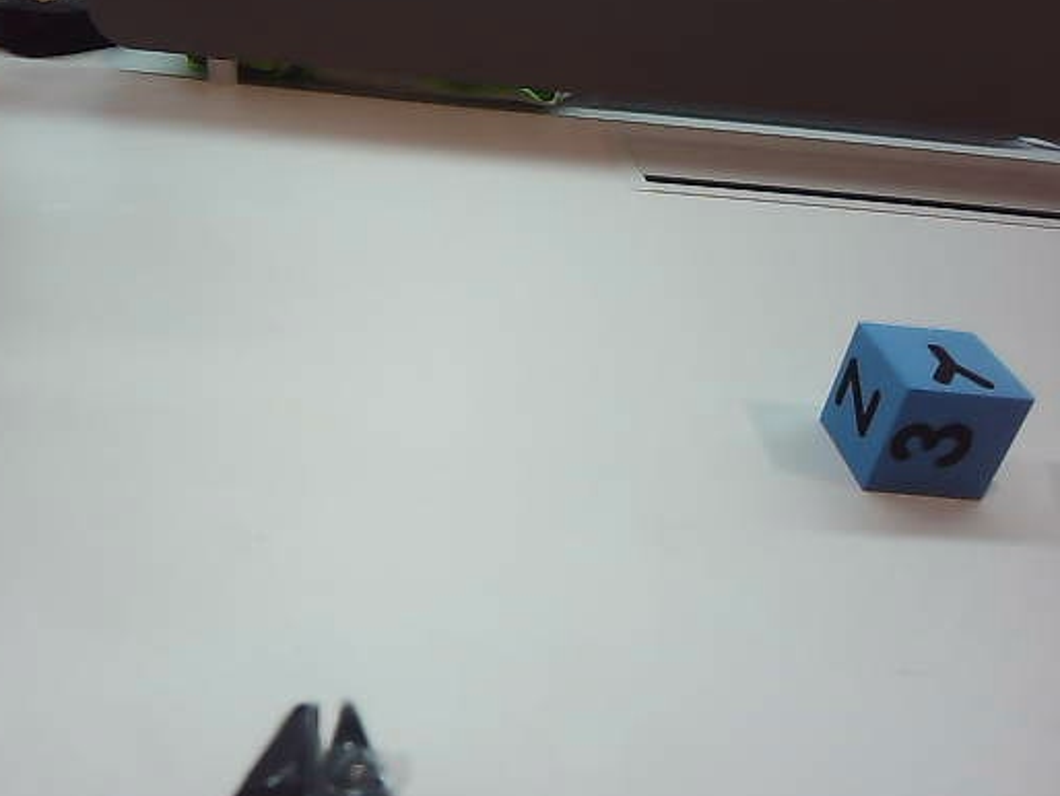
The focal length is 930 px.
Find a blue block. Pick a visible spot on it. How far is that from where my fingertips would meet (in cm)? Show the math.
Where the fingertips would meet: pixel (326, 742), depth ~ 9.5 cm
Blue block: pixel (924, 411), depth ~ 35.7 cm
Ahead = object depth - fingertip depth = 35.7 - 9.5 = 26.2 cm
Right of the fingertips ~ 20.2 cm
Down from the fingertips ~ -2.1 cm
Total distance = sqrt(ahead**2 + right**2 + down**2) = sqrt(26.2**2 + 20.2**2 + (-2.1)**2) = 33.1 cm
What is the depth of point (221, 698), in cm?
26.5
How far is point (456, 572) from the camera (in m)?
0.32
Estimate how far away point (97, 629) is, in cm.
28.1
